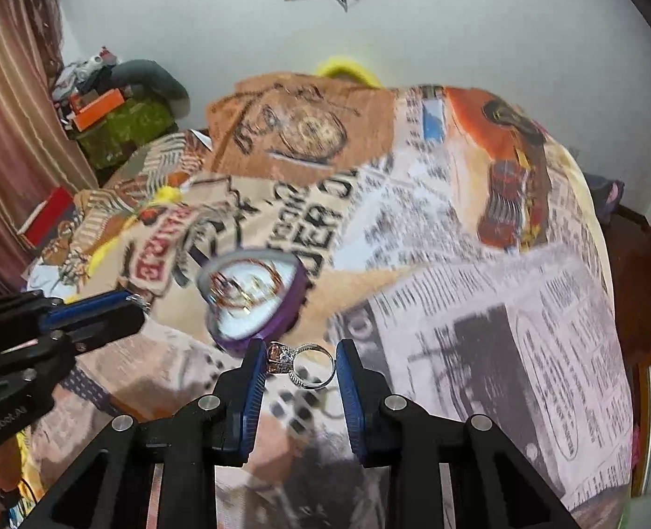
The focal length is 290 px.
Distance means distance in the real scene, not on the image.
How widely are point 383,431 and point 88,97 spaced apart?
1.693 metres

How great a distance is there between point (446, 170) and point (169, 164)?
2.851ft

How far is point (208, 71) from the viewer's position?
117.4cm

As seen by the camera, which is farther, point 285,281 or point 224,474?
point 285,281

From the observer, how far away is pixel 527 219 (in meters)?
0.315

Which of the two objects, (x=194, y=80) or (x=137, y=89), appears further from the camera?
(x=194, y=80)

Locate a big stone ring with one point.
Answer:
(301, 365)

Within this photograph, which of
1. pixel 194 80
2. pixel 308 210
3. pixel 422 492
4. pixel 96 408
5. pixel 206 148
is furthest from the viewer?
pixel 194 80

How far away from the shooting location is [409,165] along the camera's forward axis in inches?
14.09

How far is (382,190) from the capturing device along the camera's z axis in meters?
0.346

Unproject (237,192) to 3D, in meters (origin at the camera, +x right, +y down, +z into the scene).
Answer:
(-0.151, -0.127, 0.473)

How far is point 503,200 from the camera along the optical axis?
0.341 meters

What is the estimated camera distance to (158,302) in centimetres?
27.8

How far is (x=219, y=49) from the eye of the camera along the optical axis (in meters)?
1.068

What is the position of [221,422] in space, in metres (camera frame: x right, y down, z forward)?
(-0.028, 0.044, 0.067)

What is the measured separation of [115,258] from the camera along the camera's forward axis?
320 millimetres

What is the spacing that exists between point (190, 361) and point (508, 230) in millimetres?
374

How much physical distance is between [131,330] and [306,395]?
0.110 m
